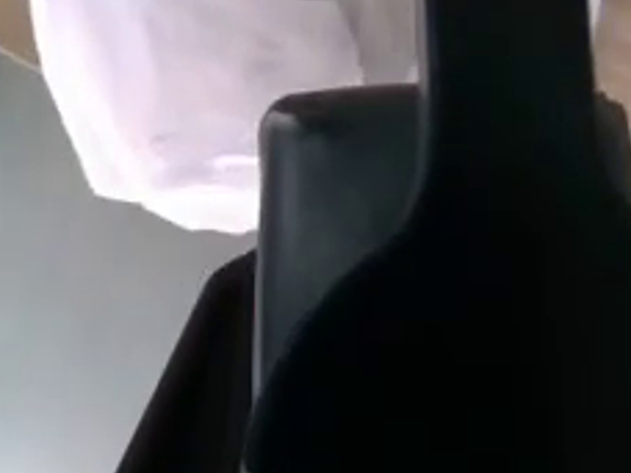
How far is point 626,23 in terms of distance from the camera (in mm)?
378

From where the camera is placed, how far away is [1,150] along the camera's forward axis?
176.5 cm

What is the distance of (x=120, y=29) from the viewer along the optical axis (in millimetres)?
399

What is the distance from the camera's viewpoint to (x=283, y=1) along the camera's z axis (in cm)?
45.2

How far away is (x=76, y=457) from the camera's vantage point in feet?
4.97

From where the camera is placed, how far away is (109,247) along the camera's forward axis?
1.57m

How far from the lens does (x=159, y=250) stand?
1.51 meters
